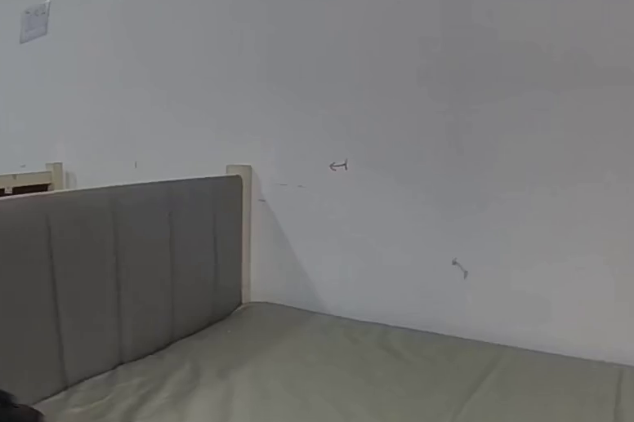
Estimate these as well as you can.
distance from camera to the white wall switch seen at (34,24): 160.0 cm
